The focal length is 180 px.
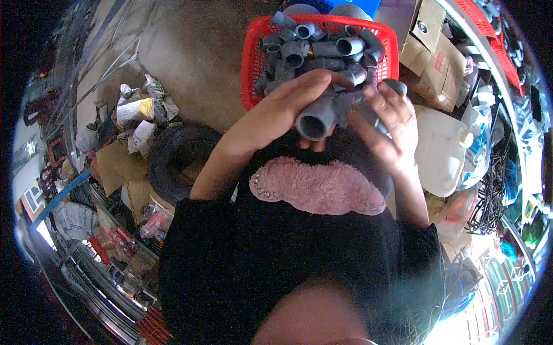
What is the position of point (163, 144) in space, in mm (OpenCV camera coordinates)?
(-733, -167, 879)

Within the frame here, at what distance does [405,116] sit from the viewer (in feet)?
0.457

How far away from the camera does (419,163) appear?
1.783 feet

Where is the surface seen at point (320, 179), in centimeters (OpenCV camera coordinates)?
(4.0, 0.8, 20.0)

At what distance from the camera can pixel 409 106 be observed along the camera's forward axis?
14.4 cm

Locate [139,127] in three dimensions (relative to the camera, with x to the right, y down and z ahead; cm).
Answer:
(-83.4, -25.7, 73.9)

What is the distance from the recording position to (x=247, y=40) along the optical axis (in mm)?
263

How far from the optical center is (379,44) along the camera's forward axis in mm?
219

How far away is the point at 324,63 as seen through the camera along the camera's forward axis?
10.39 inches

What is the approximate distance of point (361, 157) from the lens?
262 millimetres

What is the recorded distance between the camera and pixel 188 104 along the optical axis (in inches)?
38.70

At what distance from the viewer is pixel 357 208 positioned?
19.0 cm
